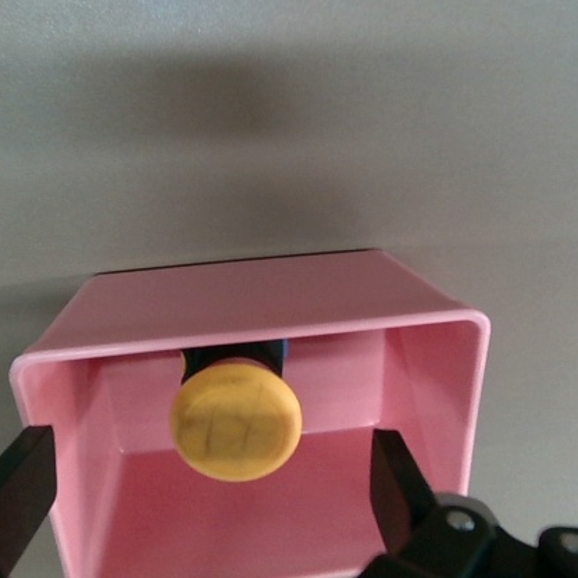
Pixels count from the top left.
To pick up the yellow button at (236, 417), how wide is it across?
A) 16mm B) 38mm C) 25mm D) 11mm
B
